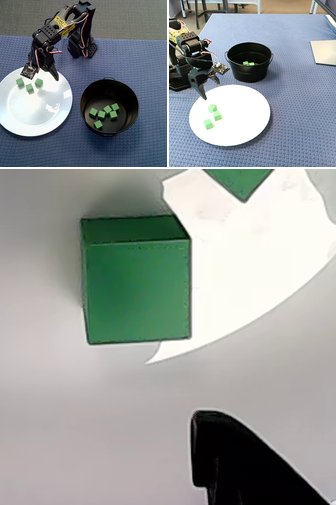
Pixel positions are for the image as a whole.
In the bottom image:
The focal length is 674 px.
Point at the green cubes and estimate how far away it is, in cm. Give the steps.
Pixel: (136, 277)
Endpoints: (81, 281), (189, 276)
Size in pixels = √((189 − 81)² + (281 − 276)²) = 108 px
Actual size ≈ 2.2 cm
Depth = focal length × actual size ÷ size in pixels = 674 × 2.2 ÷ 108 = 13.7 cm
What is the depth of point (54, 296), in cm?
15.1
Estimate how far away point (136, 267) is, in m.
0.13
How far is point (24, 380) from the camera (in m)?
0.16
